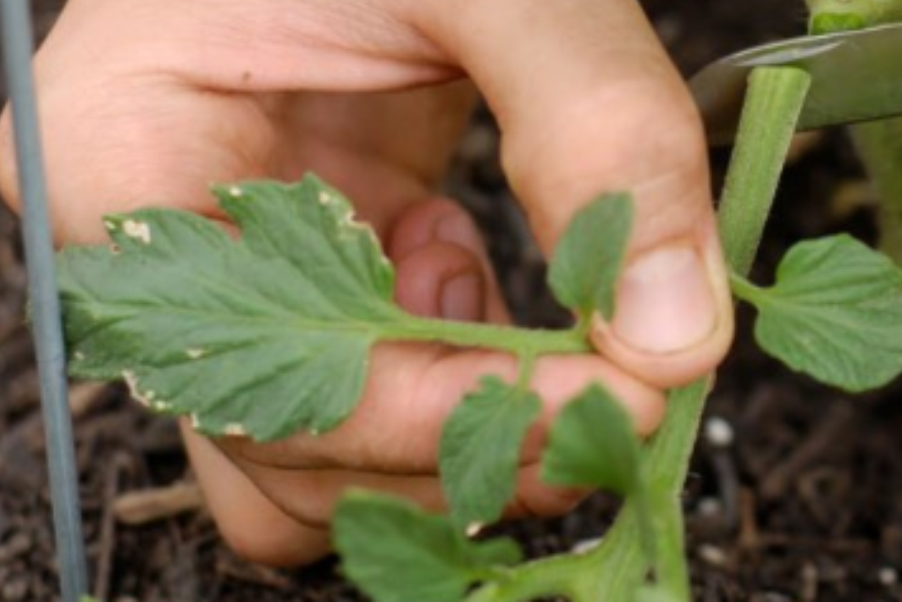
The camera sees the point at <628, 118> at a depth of 0.49 metres.
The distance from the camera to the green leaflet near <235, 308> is 0.48 metres.
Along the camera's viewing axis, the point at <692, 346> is 0.48 metres out.
